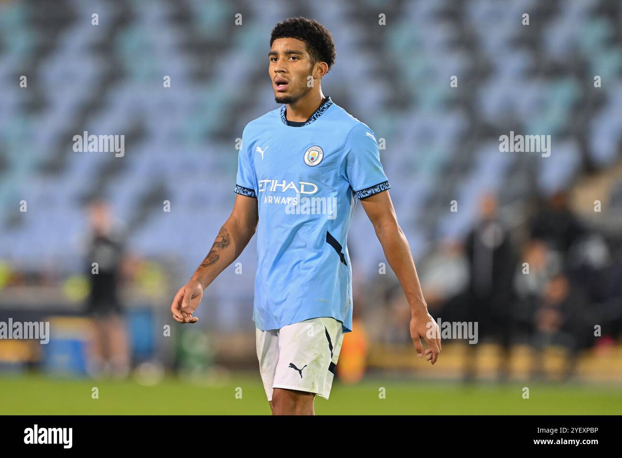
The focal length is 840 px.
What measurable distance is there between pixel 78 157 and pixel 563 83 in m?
8.46

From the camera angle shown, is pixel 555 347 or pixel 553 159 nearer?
pixel 555 347

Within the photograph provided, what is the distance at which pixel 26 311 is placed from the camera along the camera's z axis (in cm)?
1134

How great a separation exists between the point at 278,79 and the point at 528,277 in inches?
324

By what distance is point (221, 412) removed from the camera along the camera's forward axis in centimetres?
731

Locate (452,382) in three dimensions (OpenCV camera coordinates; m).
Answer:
(1.83, 1.97, 10.80)

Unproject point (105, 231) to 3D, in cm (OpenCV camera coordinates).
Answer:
(-267, 3, 1088)

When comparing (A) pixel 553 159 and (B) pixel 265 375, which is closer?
(B) pixel 265 375

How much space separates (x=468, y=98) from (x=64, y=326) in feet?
24.4

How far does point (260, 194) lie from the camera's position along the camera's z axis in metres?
3.52

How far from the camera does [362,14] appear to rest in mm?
15125

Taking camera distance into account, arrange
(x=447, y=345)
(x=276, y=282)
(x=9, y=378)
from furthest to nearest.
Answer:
(x=447, y=345), (x=9, y=378), (x=276, y=282)

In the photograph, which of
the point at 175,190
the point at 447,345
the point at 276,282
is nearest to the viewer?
the point at 276,282

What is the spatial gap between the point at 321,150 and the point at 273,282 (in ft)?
1.88

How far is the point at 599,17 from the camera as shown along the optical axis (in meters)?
14.2

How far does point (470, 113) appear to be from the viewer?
45.5 feet

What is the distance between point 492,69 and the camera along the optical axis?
46.6ft

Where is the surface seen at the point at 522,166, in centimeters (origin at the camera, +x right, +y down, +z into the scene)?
(338, -100, 1340)

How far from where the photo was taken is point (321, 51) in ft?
11.6

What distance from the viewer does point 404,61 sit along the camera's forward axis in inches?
574

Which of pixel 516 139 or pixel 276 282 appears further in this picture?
pixel 516 139

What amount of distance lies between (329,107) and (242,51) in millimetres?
11820
